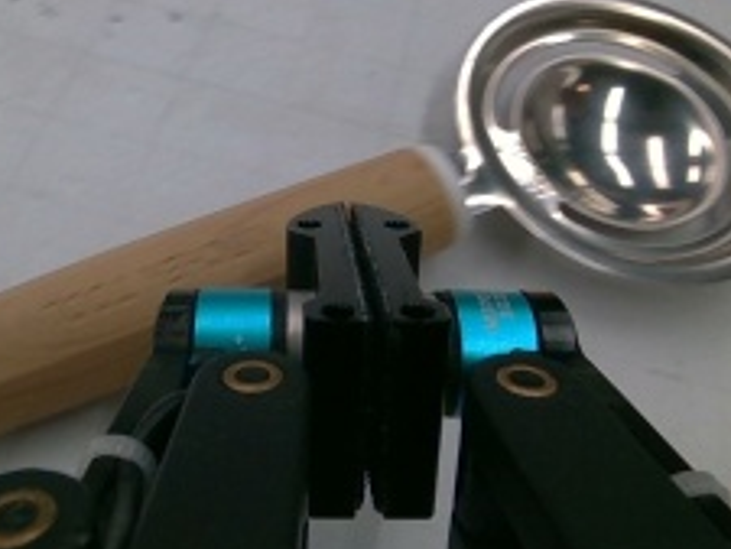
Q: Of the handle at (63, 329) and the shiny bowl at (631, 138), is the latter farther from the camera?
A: yep
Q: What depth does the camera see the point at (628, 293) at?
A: 14.8 centimetres
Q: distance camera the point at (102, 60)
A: 15.2 centimetres
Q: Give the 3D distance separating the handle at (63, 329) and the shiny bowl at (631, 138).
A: 12.6 centimetres
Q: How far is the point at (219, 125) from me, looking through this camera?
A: 14.9 centimetres
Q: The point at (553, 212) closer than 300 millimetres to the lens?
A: yep
